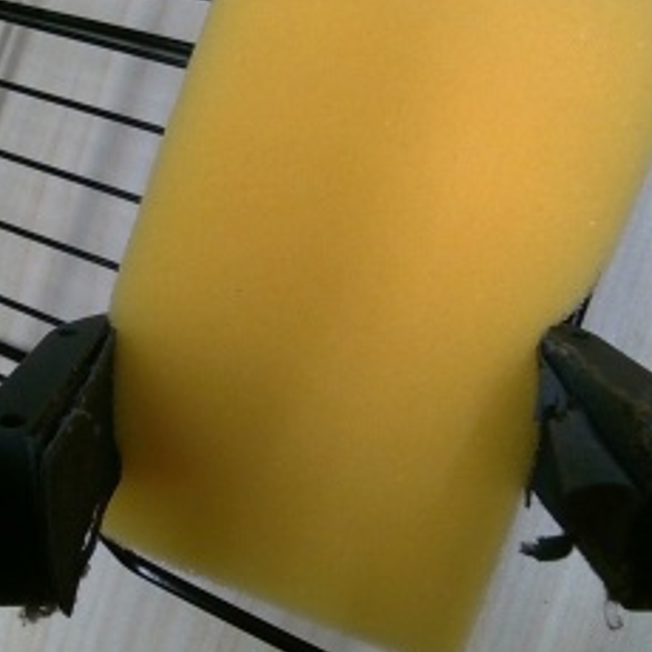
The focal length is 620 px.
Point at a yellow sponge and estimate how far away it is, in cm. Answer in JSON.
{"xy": [418, 126], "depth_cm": 9.0}
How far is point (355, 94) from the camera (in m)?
0.091
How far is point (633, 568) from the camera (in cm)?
7.0
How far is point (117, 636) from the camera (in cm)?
17.6
